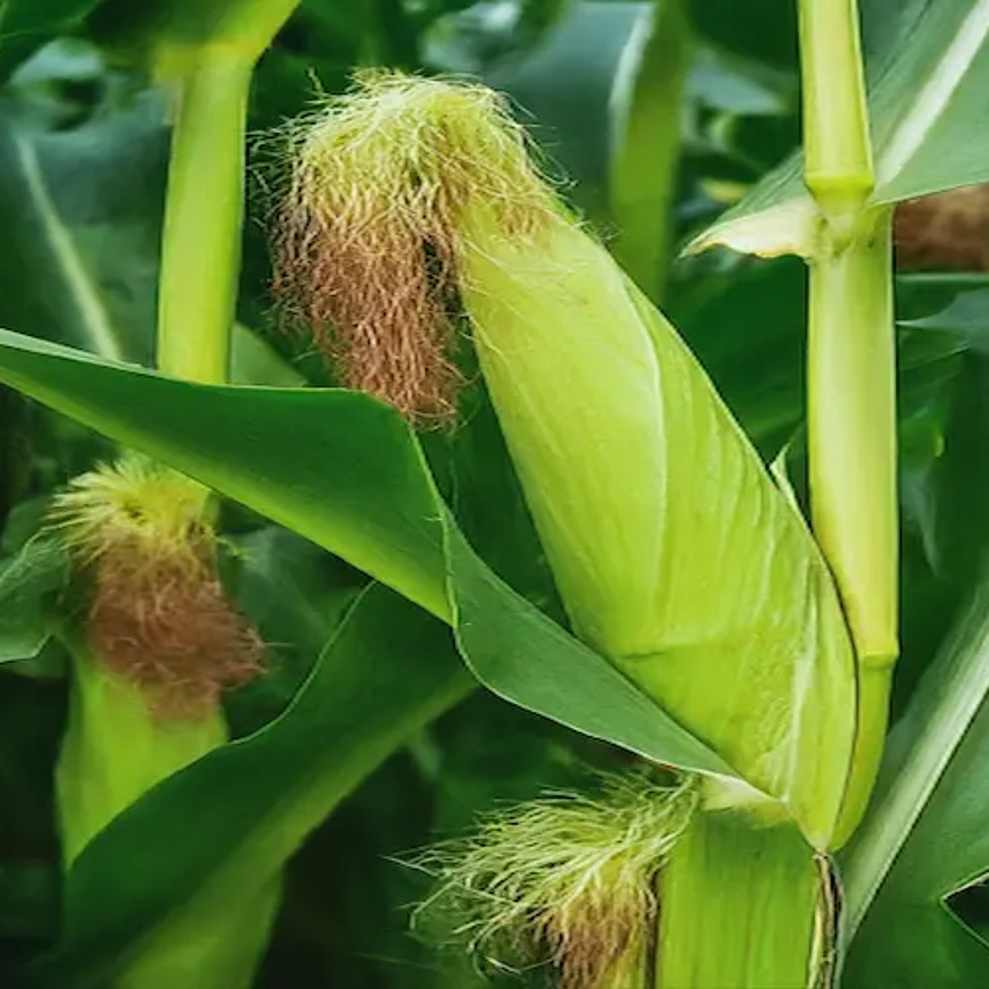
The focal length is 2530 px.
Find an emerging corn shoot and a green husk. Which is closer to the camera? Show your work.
Emerging corn shoot: pixel (145, 639), depth ≈ 75.2 cm
Green husk: pixel (578, 420), depth ≈ 67.4 cm
Compare the depths: 67.4 < 75.2
Closer to the camera: green husk
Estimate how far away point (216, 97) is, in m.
0.757
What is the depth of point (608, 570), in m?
0.679
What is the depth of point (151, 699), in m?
0.757
